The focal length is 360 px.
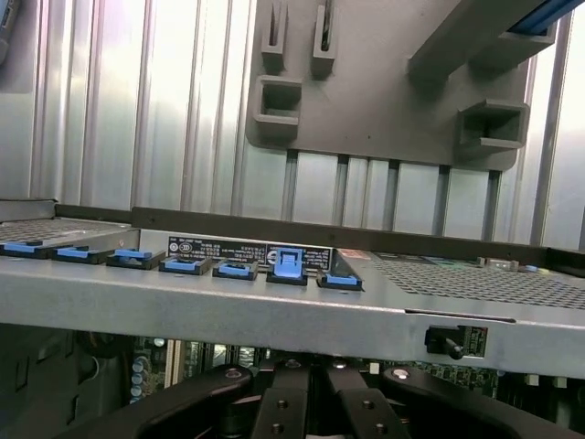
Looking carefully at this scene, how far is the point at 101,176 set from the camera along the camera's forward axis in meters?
0.28

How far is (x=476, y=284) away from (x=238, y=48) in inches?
9.36

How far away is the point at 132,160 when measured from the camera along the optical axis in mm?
284

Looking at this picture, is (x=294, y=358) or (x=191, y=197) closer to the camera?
(x=294, y=358)

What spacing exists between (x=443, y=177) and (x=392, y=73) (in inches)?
3.58

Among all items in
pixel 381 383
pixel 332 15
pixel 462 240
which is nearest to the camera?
pixel 381 383

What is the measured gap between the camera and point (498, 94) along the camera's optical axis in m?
0.28

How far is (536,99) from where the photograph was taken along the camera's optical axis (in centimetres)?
28.3

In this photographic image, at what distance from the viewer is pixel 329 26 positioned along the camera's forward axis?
0.821 ft

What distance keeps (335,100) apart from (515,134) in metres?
0.13

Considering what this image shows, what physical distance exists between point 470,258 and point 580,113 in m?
0.15

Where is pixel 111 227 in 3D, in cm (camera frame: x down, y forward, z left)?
(0.3, 25.7, 13.0)

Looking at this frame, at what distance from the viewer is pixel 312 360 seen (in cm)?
11.7

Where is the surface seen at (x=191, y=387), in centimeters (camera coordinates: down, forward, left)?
(4.2, 9.3, 2.6)

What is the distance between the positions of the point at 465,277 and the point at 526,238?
0.13m

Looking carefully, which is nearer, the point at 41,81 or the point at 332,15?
the point at 332,15

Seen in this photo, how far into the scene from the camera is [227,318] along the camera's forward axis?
115 millimetres

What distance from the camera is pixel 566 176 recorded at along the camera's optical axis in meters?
0.28

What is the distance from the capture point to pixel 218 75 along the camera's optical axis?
0.28 metres

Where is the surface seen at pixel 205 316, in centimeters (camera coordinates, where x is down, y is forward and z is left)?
(3.0, 11.5, 2.8)

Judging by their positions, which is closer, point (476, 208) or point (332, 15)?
point (332, 15)

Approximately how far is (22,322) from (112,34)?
250 mm

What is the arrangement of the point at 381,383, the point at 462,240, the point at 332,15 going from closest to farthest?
the point at 381,383 < the point at 332,15 < the point at 462,240
